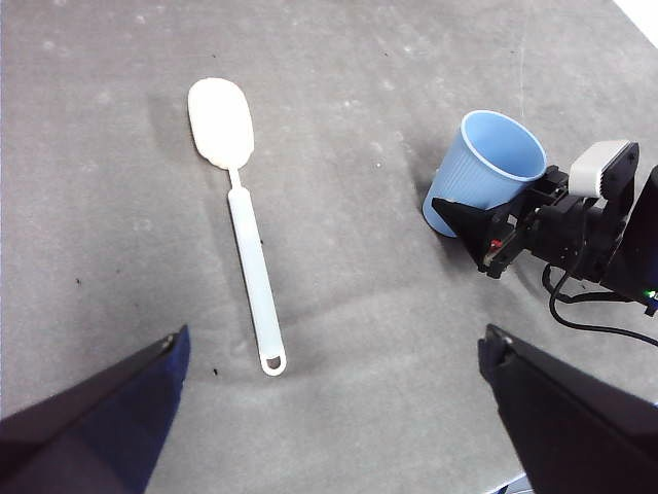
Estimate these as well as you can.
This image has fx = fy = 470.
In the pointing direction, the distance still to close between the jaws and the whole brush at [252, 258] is 24.7 cm.
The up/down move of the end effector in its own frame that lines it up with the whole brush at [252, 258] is 7.4 cm down.
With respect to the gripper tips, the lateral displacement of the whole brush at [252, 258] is 7.1 cm left.
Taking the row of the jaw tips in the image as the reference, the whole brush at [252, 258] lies above it.
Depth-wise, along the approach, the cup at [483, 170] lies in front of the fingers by 26.7 cm.
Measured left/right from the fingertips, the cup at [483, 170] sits 12.0 cm right.
